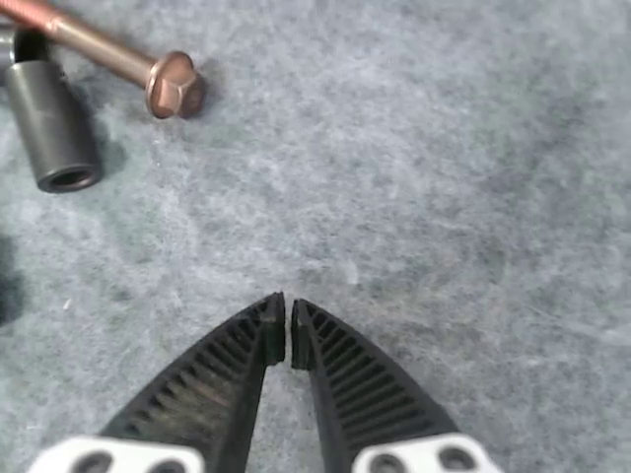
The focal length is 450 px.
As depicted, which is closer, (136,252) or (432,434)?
(432,434)

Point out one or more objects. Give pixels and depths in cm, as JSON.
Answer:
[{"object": "sleeve", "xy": [51, 122], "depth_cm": 14.3}, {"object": "bolt", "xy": [107, 59], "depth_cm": 14.7}]

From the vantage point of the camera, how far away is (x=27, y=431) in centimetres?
14.1

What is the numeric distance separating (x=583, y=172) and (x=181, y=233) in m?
0.137

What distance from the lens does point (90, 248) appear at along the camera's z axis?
0.505 ft

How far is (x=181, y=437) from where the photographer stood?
81 millimetres

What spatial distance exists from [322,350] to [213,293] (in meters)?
0.054

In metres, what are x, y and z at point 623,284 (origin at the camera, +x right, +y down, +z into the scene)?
(0.102, 0.017, 0.146)

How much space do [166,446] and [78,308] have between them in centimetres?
9.5

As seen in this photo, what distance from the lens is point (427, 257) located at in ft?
0.489

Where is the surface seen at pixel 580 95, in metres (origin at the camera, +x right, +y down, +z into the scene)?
(0.092, -0.047, 0.153)

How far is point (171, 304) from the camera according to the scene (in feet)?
0.492

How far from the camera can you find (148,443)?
0.076 meters

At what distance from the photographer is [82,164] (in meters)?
0.144

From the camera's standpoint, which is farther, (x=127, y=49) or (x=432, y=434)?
(x=127, y=49)

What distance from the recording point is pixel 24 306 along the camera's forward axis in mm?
150

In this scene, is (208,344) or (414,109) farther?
(414,109)
